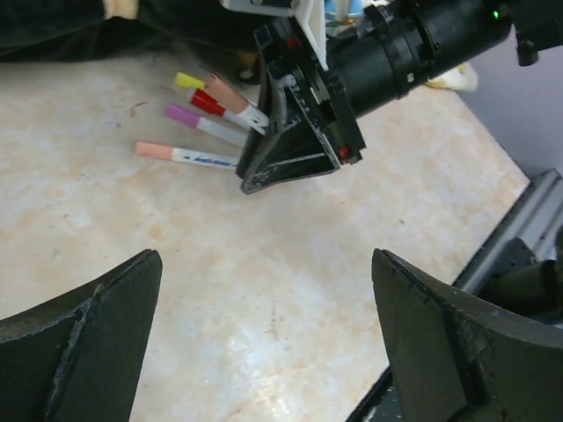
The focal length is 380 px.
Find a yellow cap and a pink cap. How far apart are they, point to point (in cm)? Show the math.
Yellow cap: pixel (186, 81), depth ≈ 36.3 cm
Pink cap: pixel (175, 112), depth ≈ 34.4 cm
Difference across the image ≈ 3.5 cm
Depth difference = 36.3 - 34.4 = 1.9 cm
Straight-line distance = √(difference across the image² + depth difference²) = √(3.5² + 1.9²) = 4.0 cm
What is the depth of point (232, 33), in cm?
31.4
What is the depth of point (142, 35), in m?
0.336
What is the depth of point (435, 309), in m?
0.093
